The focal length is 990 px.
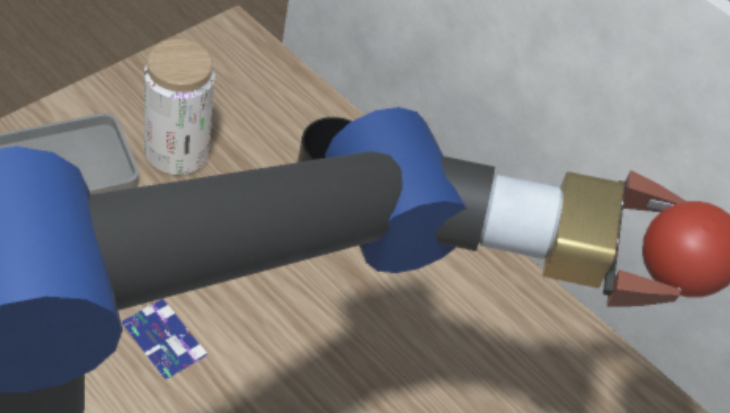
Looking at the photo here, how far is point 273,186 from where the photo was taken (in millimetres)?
633

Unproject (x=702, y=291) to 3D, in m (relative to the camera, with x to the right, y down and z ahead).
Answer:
(0.249, 0.063, 0.739)

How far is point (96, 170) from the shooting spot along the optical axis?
3.823 ft

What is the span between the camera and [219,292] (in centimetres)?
109.1

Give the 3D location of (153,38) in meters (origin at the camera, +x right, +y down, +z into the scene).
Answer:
(-0.553, -0.437, 2.577)

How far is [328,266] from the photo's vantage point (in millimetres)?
1141

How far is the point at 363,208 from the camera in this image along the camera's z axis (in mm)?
692

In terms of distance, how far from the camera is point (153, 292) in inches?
21.77

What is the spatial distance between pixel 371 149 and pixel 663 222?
224mm

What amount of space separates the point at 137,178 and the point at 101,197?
622 millimetres

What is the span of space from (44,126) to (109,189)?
12.1 centimetres

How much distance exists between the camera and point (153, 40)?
2573 millimetres

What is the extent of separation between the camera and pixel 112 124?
121.0cm

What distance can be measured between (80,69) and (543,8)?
1.595 m

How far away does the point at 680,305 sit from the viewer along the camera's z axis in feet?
4.012

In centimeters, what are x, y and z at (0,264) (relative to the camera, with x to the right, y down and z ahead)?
(-17.3, 2.7, 46.1)
